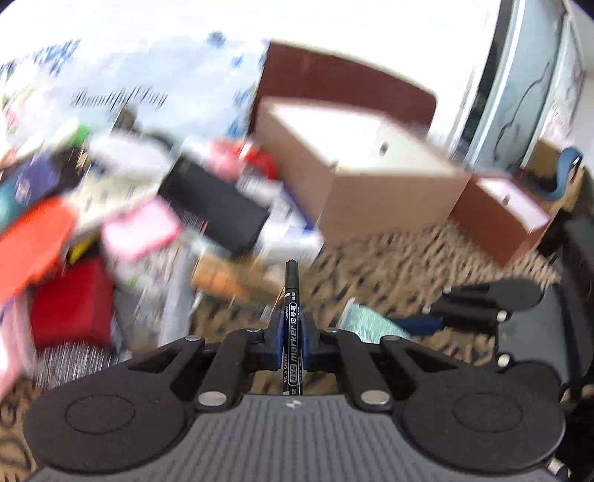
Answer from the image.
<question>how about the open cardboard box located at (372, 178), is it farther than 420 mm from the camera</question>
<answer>No</answer>
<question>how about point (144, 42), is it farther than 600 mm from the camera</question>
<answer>No</answer>
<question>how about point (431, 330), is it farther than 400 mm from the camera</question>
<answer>No</answer>
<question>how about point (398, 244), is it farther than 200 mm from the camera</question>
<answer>Yes</answer>
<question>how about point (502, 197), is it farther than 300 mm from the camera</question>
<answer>Yes</answer>
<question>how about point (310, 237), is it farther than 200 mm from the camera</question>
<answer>Yes</answer>
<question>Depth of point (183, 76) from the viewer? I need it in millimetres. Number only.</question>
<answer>350</answer>
